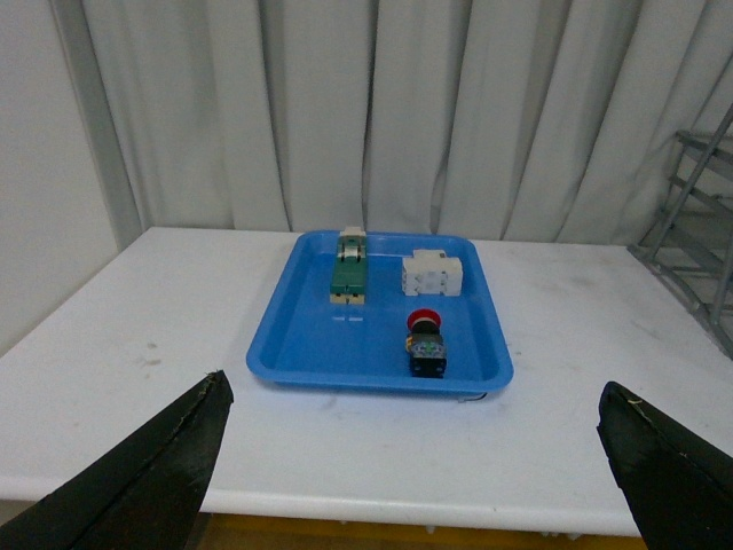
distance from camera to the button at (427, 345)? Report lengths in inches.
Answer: It's roughly 18.3 inches from the lens.
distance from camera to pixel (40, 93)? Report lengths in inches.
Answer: It's roughly 20.8 inches from the lens.
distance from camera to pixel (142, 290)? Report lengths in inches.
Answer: It's roughly 24.0 inches from the lens.
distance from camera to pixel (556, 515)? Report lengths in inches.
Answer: It's roughly 13.8 inches from the lens.
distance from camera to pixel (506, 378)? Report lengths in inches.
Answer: It's roughly 17.2 inches from the lens.
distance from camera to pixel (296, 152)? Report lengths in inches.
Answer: It's roughly 26.6 inches from the lens.
